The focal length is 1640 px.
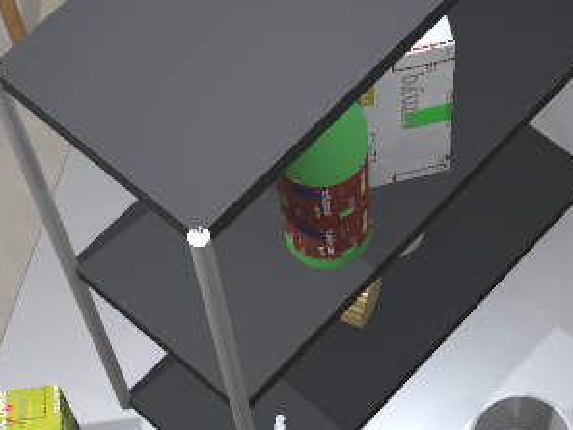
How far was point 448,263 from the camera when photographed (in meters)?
1.466

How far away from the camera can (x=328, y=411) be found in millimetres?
1406

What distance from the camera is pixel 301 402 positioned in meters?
1.412

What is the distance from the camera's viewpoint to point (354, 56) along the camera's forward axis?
3.152 ft

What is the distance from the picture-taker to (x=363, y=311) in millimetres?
1411

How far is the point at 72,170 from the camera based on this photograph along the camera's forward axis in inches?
61.30

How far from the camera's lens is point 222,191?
0.923 m

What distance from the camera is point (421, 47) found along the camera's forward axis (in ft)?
3.511

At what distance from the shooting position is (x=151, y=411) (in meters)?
1.417
